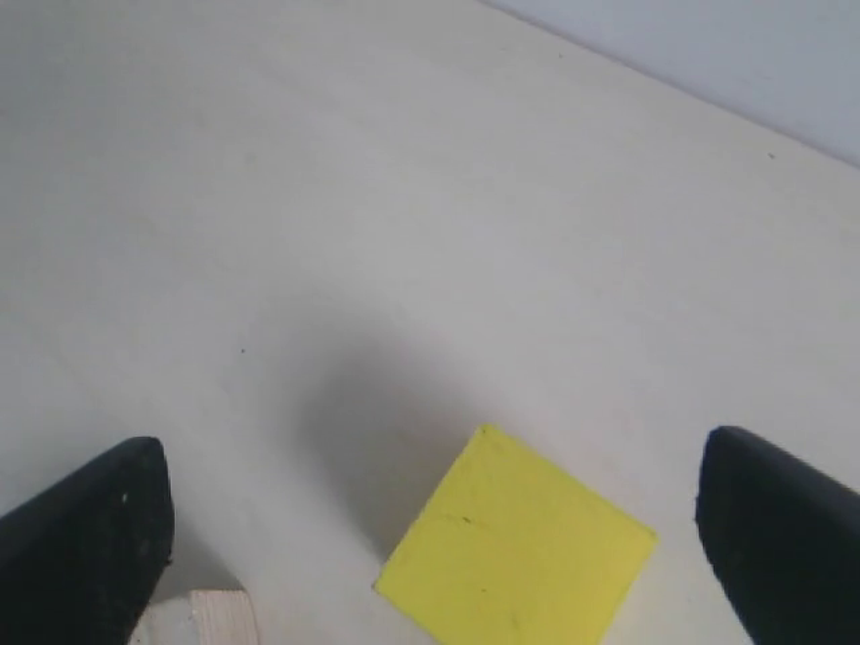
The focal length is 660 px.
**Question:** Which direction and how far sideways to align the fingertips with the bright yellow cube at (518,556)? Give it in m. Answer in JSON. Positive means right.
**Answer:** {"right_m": 0.025}

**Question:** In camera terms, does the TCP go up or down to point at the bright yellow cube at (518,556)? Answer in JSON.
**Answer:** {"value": "down"}

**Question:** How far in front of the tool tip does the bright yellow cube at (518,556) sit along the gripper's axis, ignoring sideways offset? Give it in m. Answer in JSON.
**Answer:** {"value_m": 0.053}

